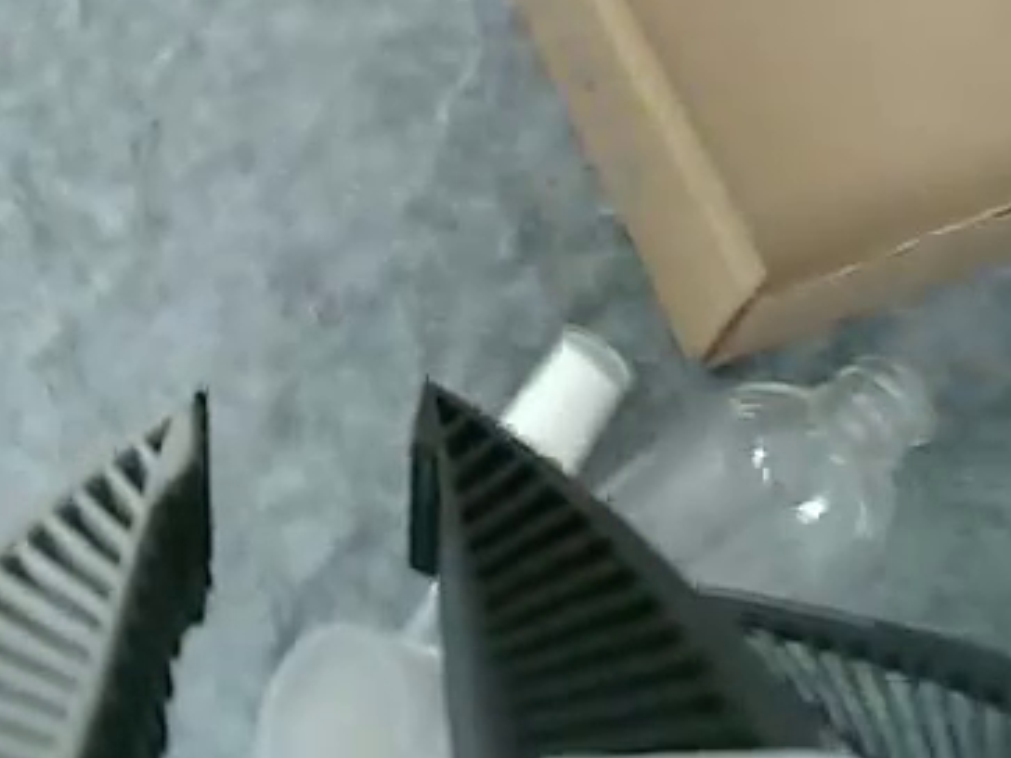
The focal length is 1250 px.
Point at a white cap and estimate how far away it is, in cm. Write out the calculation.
Location: (569, 385)
Endpoints: (536, 370), (605, 422)
Apparent span = sqrt((605 - 536)^2 + (422 - 370)^2) = 86 px
Physical span ≈ 1.8 cm
Distance from the camera = focal length * physical span / apparent span = 1250 * 1.8 / 86 = 26.2 cm
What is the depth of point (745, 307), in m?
0.239
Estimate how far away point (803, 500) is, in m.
0.258
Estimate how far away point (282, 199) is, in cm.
30.0
